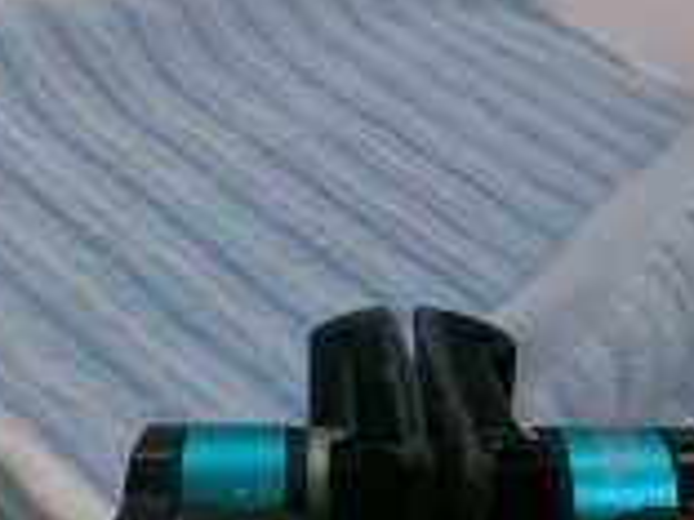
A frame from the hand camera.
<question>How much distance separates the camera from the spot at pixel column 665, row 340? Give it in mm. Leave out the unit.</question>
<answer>198</answer>
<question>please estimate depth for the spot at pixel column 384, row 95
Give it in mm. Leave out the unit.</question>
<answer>285</answer>
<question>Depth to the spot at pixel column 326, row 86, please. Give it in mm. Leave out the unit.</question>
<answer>279</answer>
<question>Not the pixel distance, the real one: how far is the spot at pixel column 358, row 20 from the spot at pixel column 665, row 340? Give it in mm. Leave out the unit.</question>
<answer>162</answer>
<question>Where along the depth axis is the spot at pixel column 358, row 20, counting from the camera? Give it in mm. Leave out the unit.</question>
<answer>316</answer>
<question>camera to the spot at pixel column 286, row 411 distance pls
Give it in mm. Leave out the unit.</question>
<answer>172</answer>
